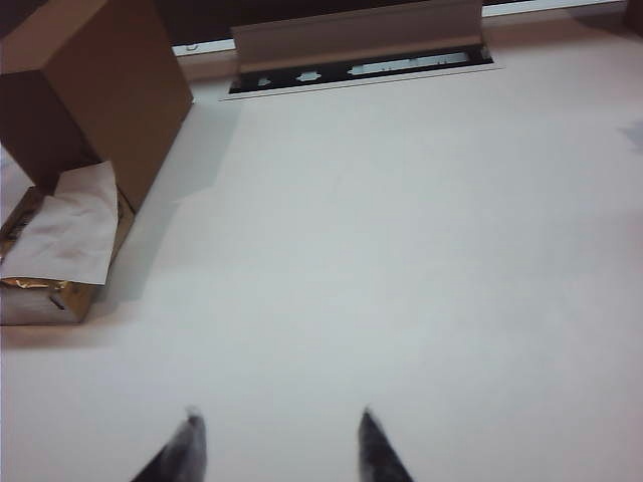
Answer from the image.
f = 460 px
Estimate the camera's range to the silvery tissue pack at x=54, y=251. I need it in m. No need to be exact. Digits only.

0.41

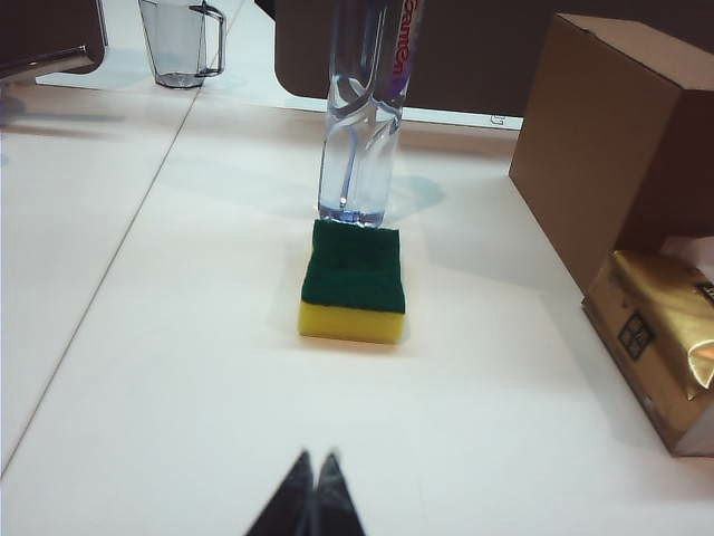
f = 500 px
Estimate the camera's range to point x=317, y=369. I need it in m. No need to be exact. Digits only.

0.32

